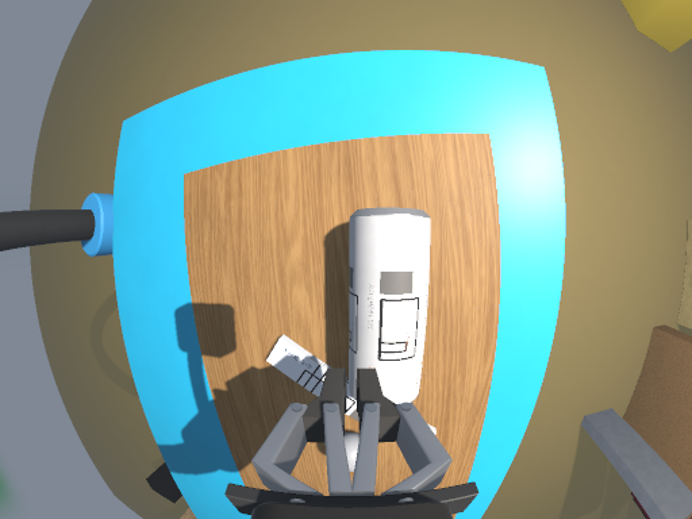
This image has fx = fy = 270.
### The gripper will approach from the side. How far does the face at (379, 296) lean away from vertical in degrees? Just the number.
79

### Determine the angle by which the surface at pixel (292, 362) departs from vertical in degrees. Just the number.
90

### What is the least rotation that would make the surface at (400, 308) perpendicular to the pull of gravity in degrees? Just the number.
18

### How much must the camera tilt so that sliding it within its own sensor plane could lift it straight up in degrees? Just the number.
78

